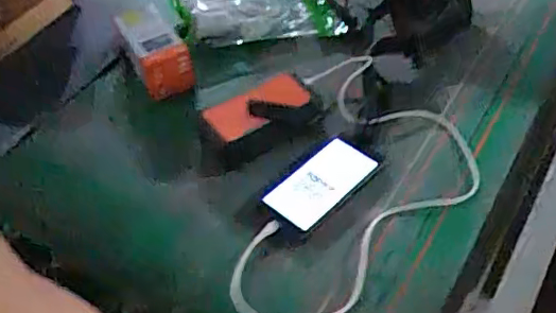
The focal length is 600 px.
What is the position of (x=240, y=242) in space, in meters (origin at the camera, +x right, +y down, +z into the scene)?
(-0.042, 0.095, 0.661)

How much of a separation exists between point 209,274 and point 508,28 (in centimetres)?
64.9

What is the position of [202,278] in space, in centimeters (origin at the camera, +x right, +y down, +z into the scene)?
(-8.5, 13.7, 67.0)

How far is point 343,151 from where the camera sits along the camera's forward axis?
735 mm

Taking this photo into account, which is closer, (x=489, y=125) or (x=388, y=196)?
(x=388, y=196)

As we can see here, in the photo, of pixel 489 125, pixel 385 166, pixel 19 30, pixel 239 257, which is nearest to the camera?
pixel 239 257

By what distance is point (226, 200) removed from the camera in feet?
2.279

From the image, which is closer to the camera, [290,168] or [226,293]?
[226,293]

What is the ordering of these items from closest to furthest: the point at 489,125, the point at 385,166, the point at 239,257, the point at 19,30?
the point at 239,257, the point at 385,166, the point at 489,125, the point at 19,30

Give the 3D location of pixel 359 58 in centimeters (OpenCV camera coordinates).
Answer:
(11.1, -13.3, 82.0)

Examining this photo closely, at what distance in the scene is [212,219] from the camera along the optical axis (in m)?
0.680

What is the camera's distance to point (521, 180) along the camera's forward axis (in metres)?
0.729

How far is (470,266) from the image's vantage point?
0.683 metres

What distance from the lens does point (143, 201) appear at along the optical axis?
72.0 centimetres

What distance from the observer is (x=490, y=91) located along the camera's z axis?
0.859m

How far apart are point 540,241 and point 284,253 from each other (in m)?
0.303

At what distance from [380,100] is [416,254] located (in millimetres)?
241

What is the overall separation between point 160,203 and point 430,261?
323mm

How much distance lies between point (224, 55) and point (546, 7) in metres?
0.564

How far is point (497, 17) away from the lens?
38.23 inches

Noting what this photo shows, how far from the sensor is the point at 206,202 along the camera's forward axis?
69.8 cm

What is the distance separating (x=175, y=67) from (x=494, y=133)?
44.0 cm

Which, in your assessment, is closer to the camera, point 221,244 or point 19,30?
point 221,244
